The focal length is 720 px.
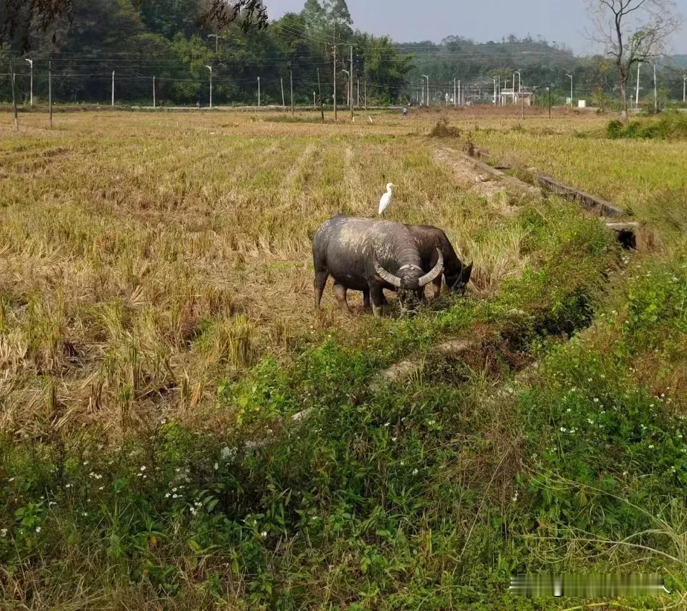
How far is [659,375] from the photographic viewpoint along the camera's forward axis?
498 cm

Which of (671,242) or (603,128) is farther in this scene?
(603,128)

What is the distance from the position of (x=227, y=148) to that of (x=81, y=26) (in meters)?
40.3

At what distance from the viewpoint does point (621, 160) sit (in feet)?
64.0

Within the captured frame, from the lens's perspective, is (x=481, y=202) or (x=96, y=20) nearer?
(x=481, y=202)

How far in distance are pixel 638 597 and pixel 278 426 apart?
2.28 meters

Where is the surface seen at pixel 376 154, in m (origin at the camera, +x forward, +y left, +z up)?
(24.77, -1.14, 5.18)

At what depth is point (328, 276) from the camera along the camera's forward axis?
316 inches

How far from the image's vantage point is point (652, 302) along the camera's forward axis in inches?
234

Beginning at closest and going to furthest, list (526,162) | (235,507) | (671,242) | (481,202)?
(235,507) < (671,242) < (481,202) < (526,162)

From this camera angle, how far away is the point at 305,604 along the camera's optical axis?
3.17 metres

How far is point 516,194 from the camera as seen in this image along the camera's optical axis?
1366 centimetres

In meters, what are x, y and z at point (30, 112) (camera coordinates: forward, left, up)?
(58.16, 25.15, 15.52)

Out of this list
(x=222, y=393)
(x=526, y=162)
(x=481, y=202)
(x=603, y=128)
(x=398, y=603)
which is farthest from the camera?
(x=603, y=128)

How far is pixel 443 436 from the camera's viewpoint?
4484mm

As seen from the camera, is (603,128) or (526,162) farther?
(603,128)

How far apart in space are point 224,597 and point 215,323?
3.76m

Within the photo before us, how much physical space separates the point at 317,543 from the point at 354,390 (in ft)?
4.86

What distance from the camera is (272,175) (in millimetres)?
18359

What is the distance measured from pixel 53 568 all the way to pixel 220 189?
13298 mm

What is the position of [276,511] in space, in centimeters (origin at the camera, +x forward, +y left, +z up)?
(373, 35, -106)

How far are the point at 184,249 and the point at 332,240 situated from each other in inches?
134

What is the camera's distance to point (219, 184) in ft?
54.5
